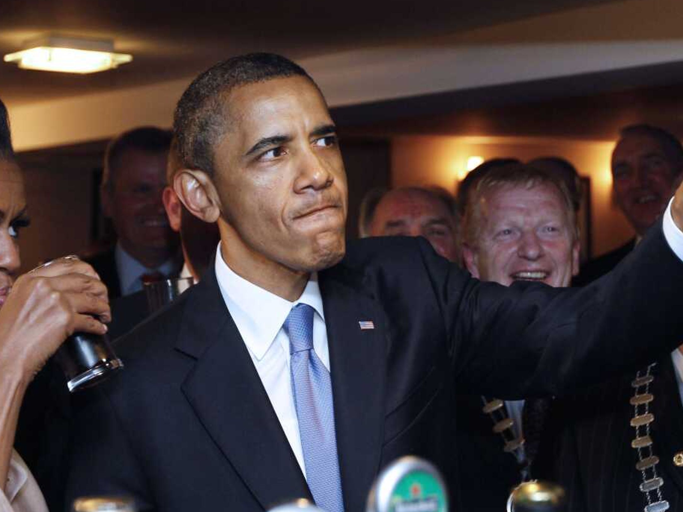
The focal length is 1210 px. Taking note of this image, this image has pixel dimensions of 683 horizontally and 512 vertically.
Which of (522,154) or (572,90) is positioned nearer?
(572,90)

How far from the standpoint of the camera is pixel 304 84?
7.29 feet

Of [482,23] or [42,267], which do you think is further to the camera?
[482,23]

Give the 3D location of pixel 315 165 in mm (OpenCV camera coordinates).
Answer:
(-46, -162, 2158)

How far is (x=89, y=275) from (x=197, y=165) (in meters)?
0.37

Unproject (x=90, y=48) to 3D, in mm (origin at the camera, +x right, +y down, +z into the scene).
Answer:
(-1475, -1225, 7169)

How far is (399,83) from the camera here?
756 centimetres

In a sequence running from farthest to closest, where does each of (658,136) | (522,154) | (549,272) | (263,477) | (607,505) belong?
(522,154) → (658,136) → (549,272) → (607,505) → (263,477)

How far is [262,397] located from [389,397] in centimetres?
22

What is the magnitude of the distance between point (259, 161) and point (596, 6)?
4521 mm

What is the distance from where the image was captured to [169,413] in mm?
2084

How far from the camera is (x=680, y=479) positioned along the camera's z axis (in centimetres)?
243

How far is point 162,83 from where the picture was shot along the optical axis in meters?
8.95

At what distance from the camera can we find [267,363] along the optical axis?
220 centimetres

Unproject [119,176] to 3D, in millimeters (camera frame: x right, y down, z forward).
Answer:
(-955, -344, 5245)

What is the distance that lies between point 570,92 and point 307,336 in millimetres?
5335

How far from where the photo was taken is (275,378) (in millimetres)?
2189

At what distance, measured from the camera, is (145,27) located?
681 cm

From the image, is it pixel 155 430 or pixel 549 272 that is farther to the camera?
pixel 549 272

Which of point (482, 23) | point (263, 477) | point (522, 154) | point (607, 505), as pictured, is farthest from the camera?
point (522, 154)

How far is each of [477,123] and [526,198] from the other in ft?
26.5

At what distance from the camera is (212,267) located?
91.6 inches

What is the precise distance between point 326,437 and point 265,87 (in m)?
0.64
